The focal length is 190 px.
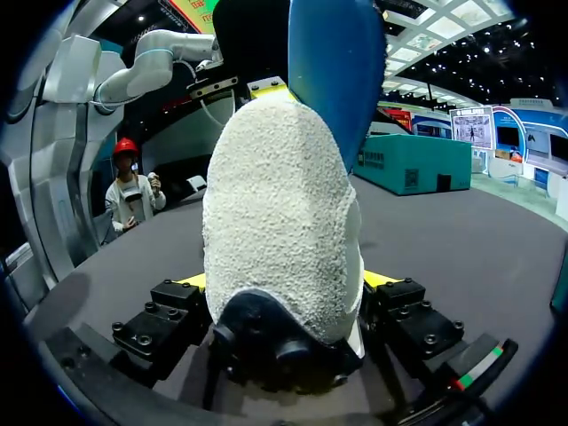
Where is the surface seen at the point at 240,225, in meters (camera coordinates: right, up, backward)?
(-0.015, -0.007, -0.059)

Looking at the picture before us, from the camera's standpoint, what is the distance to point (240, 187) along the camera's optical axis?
0.204 feet

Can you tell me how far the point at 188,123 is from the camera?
2.387 metres

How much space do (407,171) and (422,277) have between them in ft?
1.007

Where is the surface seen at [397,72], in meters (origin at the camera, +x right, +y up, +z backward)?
(4.114, 4.896, -4.752)

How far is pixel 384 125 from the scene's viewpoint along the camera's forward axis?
231.0 cm

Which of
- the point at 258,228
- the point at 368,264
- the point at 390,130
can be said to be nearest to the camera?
the point at 258,228

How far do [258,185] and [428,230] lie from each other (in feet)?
0.858

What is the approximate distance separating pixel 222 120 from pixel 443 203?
8.763 feet

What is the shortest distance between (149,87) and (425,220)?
0.706 m

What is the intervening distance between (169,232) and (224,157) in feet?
1.013

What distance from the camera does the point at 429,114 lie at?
495.0 centimetres

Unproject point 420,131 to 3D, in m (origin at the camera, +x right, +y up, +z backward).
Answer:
(4.776, 2.594, -5.074)

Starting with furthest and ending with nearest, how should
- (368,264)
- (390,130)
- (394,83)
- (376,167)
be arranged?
(394,83)
(390,130)
(376,167)
(368,264)

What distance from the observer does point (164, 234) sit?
0.951 feet

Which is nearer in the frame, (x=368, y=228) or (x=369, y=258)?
(x=369, y=258)

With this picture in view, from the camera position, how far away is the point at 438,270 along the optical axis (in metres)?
0.131

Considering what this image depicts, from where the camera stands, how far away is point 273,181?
0.199 feet

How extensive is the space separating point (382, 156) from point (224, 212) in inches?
18.91

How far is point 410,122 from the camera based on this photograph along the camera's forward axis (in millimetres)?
5263

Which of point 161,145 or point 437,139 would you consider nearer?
point 437,139

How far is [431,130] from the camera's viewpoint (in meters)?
4.929

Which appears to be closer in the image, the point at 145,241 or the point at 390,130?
the point at 145,241
